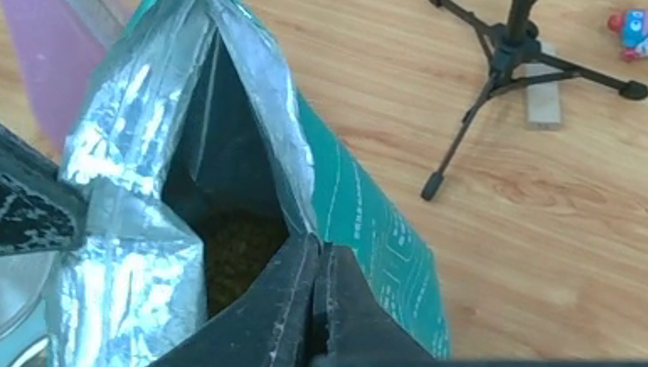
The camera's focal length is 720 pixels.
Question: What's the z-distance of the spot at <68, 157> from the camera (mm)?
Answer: 183 mm

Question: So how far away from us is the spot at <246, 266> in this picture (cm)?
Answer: 18.4 cm

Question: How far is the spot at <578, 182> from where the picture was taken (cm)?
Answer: 54.0 cm

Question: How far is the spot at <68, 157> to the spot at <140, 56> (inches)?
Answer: 1.2 in

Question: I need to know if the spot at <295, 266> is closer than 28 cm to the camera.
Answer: Yes

